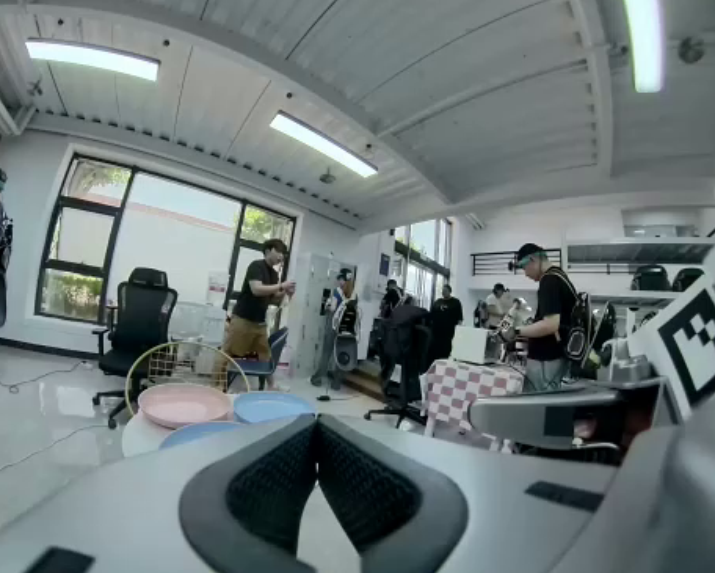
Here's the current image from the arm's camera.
Prompt: Estimate the camera's range to the point at 217,346. Measure in meters.
Response: roughly 2.42 m

Prompt: I'm trying to figure out if the point at 450,405 or the point at 419,368 is closer to the camera. Which?
Response: the point at 450,405

Prompt: At what distance from the camera does the point at 447,104 appear? Measure in meters.
Response: roughly 1.70 m

Prompt: What's the z-distance of the point at 254,148 from the camera? Measure in meters.
Response: roughly 2.54 m

Prompt: How far is the point at 118,382 from me, looking through this camera? Measure in meters.
Response: roughly 1.41 m

Prompt: Say the depth of the point at 196,322. Measure in meters.
Response: roughly 2.06 m

